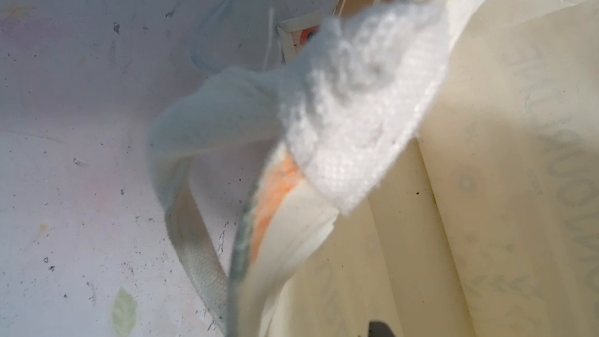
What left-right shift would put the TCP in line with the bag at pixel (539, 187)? Roughly 15.6 cm right.
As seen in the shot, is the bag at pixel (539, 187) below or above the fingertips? In the shot, the bag at pixel (539, 187) is above the fingertips.
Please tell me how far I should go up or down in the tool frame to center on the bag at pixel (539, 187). It's 5.9 cm down in the gripper's frame.
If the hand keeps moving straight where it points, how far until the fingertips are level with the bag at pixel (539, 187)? Roughly 14.2 cm ahead of the tips.
